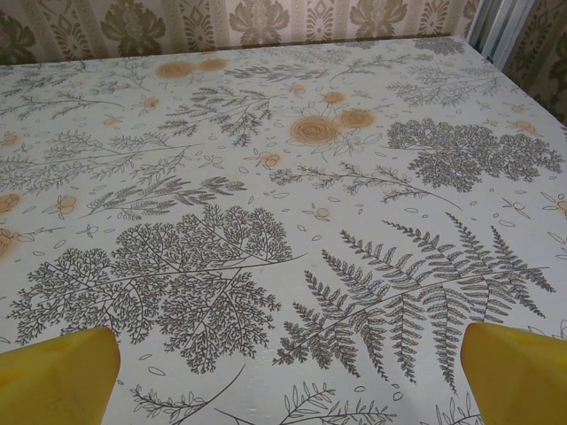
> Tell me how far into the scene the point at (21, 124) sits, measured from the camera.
302 mm.
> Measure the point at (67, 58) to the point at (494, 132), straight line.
457 mm.
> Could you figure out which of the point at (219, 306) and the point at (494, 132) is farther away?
The point at (494, 132).
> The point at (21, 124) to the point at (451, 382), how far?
376 mm.
